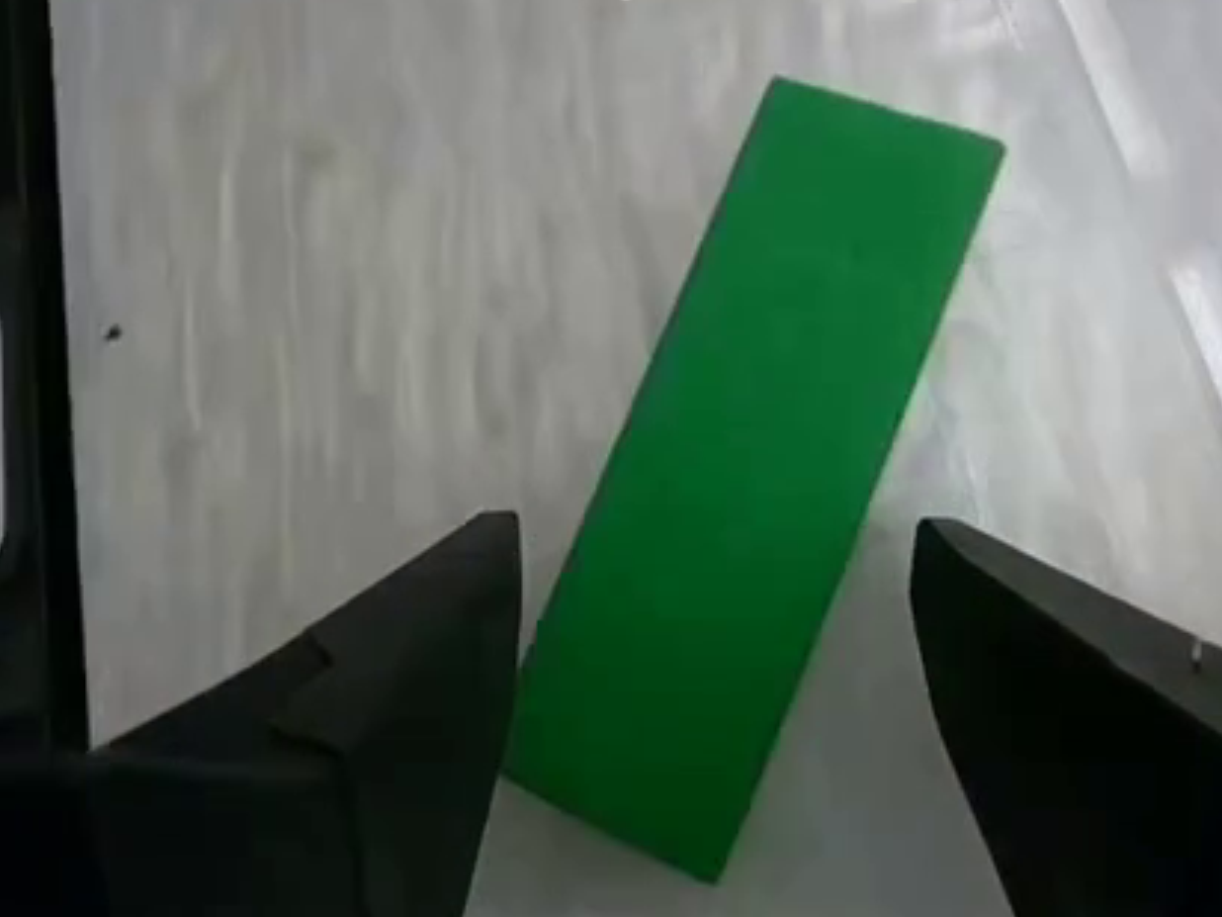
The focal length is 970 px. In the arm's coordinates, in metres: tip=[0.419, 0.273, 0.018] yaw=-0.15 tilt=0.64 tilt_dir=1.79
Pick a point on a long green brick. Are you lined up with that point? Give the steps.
Long green brick: pixel (757, 467)
Where the gripper would land, going straight down: (724, 559)
Error right in the image ≈ 0.004 m
Error up in the image ≈ 0.011 m
Image right, in the arm's axes = (cos(yaw), sin(yaw)) = (cos(-0.15), sin(-0.15)) = (0.989, -0.149)
Image up, in the arm's axes = (-sin(yaw), cos(yaw)) = (0.149, 0.989)
Move = error right × image right + error up × image up = 0.004 × (0.989, -0.149) + 0.011 × (0.149, 0.989) = (0.006, 0.010) m
Goal = tip + move = (0.419, 0.273) + (0.006, 0.010) = (0.425, 0.283) m
Length of the move = √(0.006² + 0.010²) = 0.012 m
Lined up (within 0.02 m)? 0.012 < 0.02, so yes
